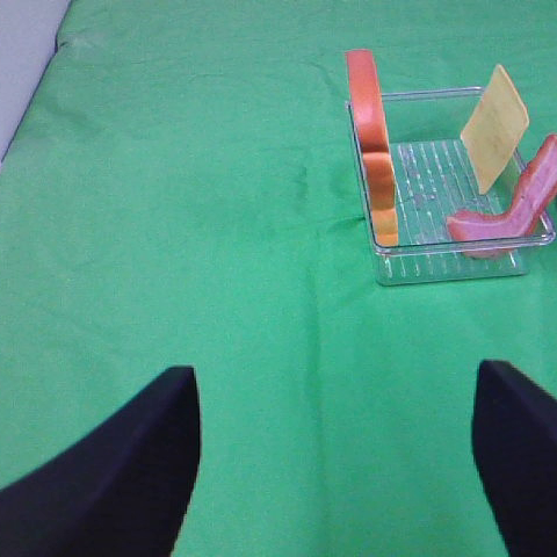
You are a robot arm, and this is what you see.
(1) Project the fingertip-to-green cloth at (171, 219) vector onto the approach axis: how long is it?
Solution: about 37.3 centimetres
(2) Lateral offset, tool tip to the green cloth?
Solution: 13.4 centimetres left
